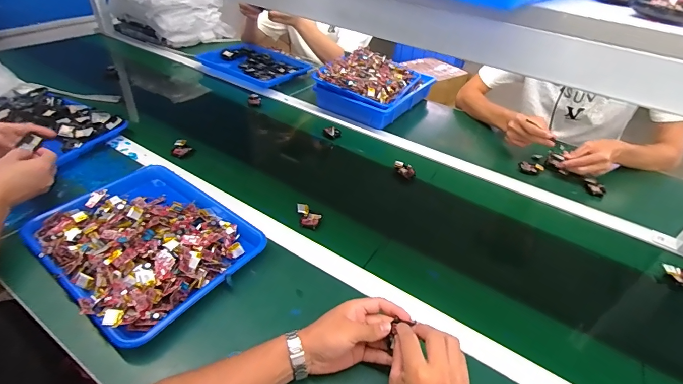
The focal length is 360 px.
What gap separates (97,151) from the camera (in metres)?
0.755

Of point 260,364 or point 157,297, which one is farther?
point 157,297

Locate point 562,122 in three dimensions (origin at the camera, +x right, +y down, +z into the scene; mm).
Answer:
(625, -197, 1003)

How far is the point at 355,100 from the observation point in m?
0.944

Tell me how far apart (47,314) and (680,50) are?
2.477 ft

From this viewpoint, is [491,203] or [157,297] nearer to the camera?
[157,297]

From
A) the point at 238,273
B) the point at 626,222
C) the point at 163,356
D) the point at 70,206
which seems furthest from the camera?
the point at 626,222

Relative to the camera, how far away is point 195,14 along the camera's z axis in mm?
1253

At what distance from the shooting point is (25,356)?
626mm

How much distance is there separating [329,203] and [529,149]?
84.7 cm

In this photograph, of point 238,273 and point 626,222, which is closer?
point 238,273

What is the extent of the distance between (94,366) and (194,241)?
194 mm

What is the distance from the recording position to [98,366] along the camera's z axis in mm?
458

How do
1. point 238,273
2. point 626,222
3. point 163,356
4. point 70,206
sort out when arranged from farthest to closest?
point 626,222, point 70,206, point 238,273, point 163,356

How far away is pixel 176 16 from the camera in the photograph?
120.0 centimetres

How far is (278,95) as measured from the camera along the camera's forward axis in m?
1.030

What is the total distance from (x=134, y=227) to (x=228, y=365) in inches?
11.47

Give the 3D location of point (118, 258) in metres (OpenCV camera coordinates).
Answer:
(-0.313, 0.094, 0.499)

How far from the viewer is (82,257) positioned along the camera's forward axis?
1.643ft

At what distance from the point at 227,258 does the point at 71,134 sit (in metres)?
0.510

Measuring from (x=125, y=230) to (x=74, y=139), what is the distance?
374 mm

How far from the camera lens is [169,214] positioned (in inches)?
23.80

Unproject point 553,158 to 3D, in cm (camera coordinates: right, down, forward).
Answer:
(49.5, -7.7, 82.8)
